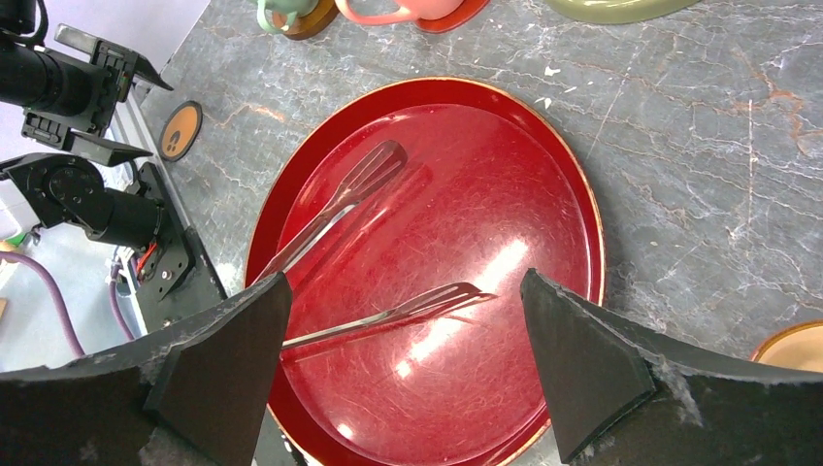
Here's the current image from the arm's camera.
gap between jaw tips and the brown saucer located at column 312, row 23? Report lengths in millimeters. Roughly 390 millimeters.
